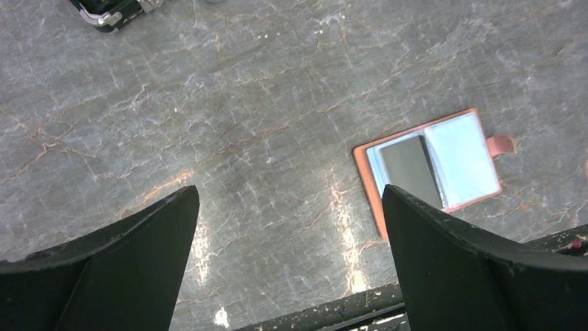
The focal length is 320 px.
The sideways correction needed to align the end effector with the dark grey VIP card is 12.4 centimeters to the right.
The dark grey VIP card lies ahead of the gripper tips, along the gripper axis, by 14.0 centimeters.
